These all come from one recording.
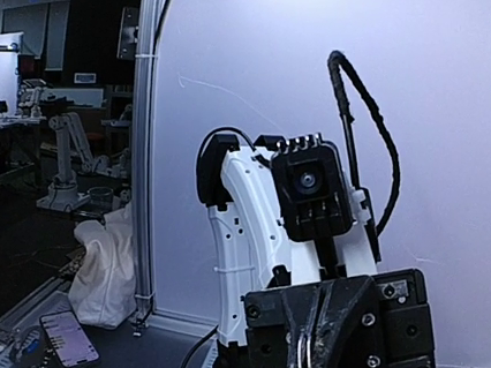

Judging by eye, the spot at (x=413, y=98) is 0.604 m from the camera.
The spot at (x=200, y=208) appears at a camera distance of 0.728 m.
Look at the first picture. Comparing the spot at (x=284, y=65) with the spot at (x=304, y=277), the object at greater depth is the spot at (x=284, y=65).
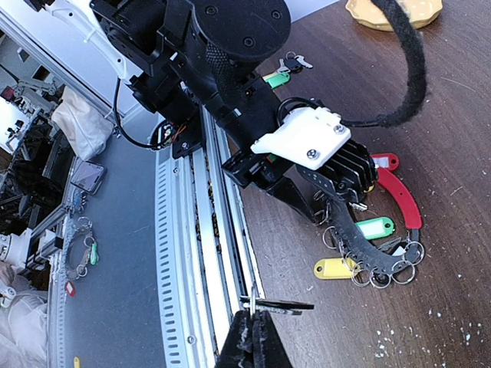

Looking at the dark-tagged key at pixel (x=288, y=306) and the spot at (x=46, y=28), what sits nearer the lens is the dark-tagged key at pixel (x=288, y=306).
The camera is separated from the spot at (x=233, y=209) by 0.348 m.
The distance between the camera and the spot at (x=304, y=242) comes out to 0.280 m.
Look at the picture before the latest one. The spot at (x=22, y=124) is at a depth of 3.437 m.
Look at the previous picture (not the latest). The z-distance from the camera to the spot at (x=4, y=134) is 3.671 m.
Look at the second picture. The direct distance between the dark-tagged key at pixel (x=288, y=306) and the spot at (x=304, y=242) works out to 0.190 m.
